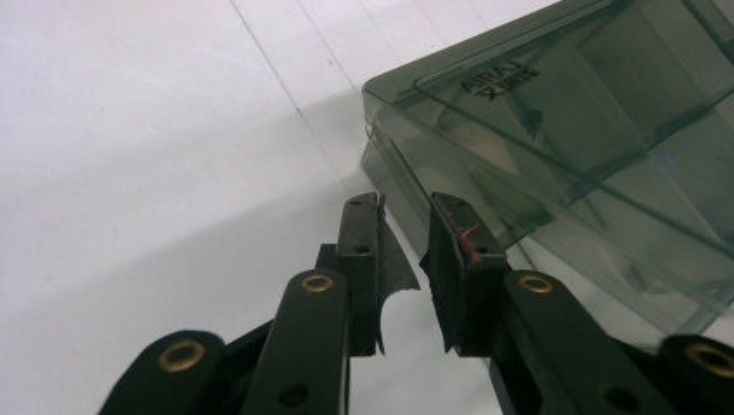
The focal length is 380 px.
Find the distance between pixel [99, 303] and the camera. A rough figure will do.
Approximately 14 cm.

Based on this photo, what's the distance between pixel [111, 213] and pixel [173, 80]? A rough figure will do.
It's about 6 cm.

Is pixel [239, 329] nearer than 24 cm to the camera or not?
yes

